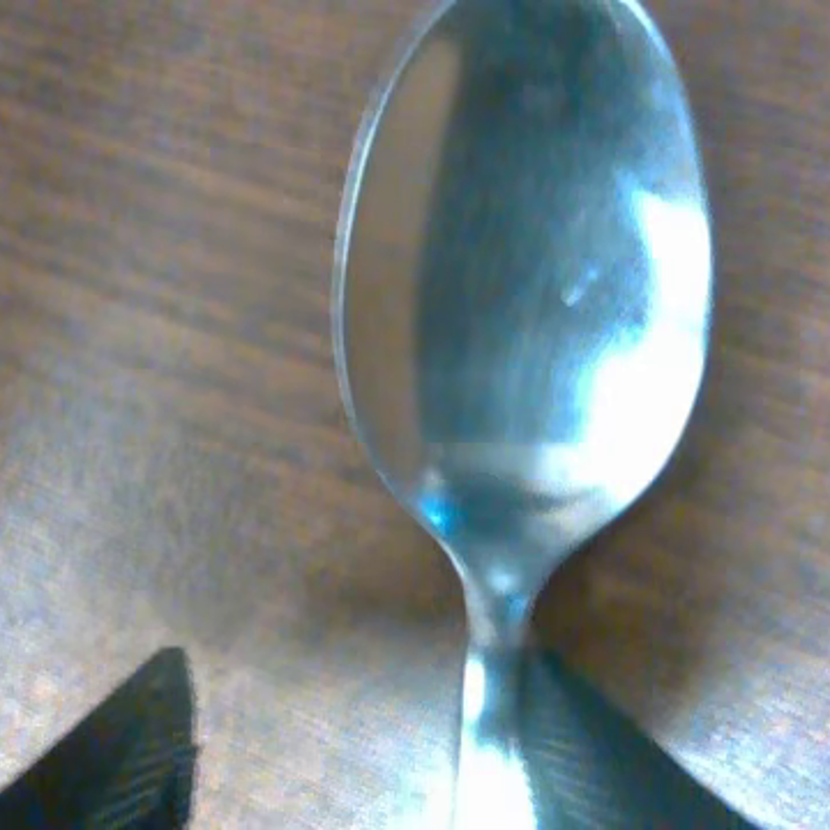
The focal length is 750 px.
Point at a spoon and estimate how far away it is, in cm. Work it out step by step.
Pixel: (524, 268)
Endpoints: (349, 413), (690, 413)
Apparent size = 690 - 349 = 341 px
True size: about 3.8 cm
Depth = focal length * true size / apparent size = 750 * 3.8 / 341 = 8.4 cm
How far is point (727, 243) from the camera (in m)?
0.09
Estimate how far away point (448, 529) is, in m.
0.09
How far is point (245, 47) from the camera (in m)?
0.10
